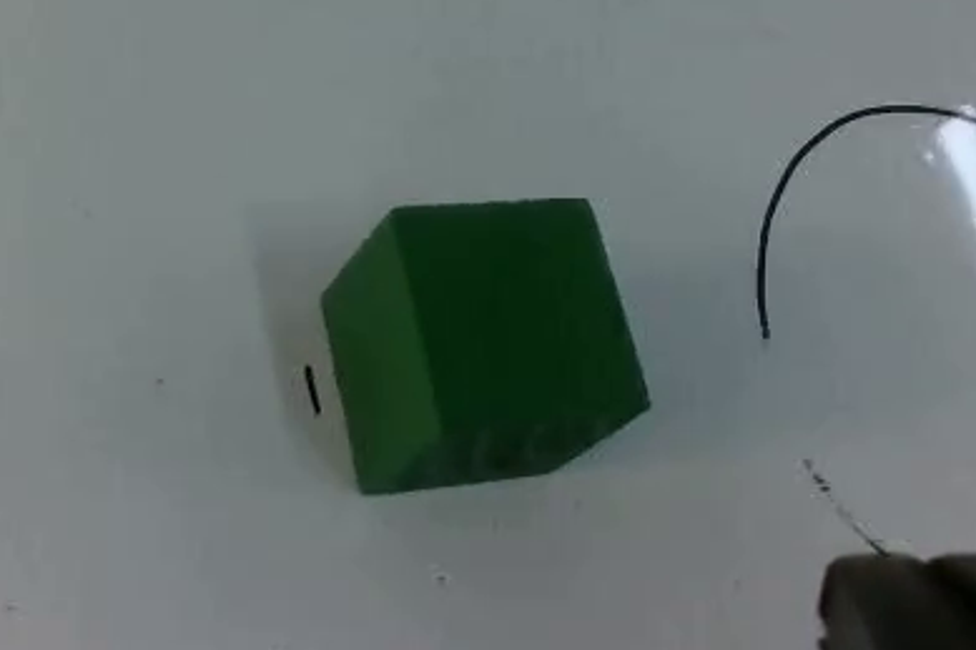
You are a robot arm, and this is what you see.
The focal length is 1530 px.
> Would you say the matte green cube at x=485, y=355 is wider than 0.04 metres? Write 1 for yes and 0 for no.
1
